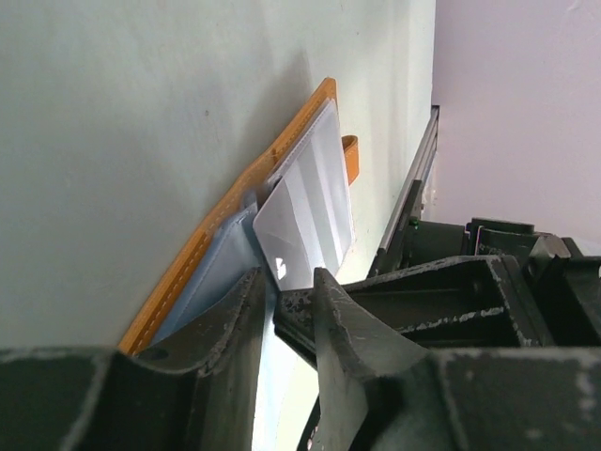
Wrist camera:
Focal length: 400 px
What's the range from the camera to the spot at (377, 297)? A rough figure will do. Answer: 0.15 m
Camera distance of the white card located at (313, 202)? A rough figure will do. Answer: 0.18 m
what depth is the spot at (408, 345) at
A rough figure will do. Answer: 0.08 m
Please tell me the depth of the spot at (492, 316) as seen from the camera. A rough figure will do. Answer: 0.13 m
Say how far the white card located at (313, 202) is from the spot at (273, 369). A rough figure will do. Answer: 0.08 m
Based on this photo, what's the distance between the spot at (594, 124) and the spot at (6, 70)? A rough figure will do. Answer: 0.73 m
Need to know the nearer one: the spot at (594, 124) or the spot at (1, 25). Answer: the spot at (1, 25)
